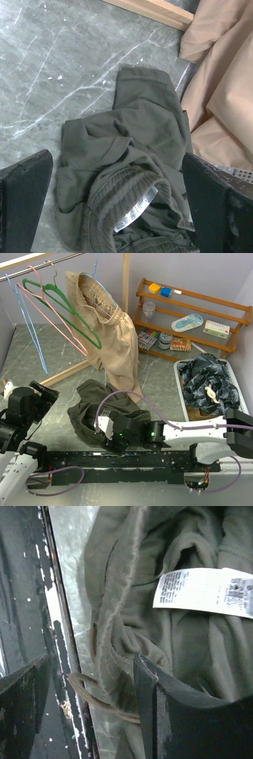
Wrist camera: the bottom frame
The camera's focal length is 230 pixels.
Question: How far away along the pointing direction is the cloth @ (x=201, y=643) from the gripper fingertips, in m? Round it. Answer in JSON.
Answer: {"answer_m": 0.03}

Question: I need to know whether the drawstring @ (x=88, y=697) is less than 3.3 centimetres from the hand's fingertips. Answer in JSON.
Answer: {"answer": false}

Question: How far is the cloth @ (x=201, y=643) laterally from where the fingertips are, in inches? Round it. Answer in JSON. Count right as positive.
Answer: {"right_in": 3}

